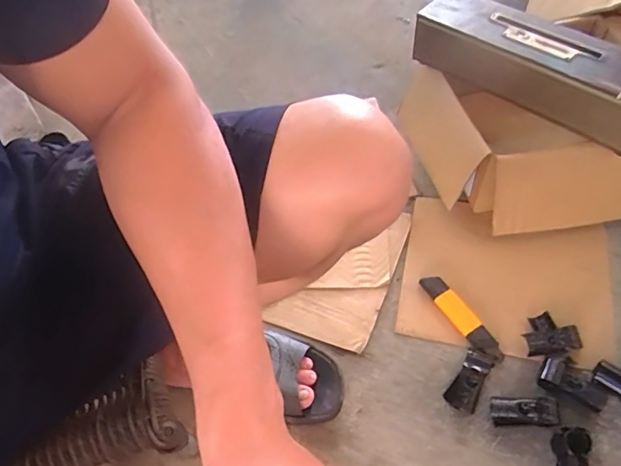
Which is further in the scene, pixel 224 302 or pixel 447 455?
pixel 447 455

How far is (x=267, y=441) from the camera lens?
0.28 metres

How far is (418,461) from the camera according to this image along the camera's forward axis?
603mm

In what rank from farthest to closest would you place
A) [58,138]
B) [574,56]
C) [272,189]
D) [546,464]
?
[574,56] → [546,464] → [58,138] → [272,189]

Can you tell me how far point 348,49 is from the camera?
1.15 meters

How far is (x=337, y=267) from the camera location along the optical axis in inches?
30.22

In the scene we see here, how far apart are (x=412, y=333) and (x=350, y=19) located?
0.86 m

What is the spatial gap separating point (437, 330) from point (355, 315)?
119 mm

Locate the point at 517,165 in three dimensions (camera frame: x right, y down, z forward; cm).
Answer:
(30.7, -10.0, 71.4)

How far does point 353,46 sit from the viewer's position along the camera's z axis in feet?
3.78

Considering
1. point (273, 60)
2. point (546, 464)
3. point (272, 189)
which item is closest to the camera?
point (272, 189)

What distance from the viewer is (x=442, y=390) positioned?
0.65 m

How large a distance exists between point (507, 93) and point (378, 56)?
0.42 m

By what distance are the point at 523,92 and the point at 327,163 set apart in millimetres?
514

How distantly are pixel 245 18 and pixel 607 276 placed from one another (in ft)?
3.46

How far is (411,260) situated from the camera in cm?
75.4

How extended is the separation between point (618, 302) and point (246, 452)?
642 millimetres

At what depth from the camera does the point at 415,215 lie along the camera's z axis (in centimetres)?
80.9

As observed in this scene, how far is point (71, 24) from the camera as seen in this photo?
28.5 centimetres

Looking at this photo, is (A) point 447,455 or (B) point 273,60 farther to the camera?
(B) point 273,60

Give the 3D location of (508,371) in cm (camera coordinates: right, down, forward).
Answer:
(27.1, 18.9, 65.9)

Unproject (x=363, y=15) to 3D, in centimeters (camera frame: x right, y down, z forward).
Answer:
(13.3, -54.9, 121.6)

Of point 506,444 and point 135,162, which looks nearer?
point 135,162
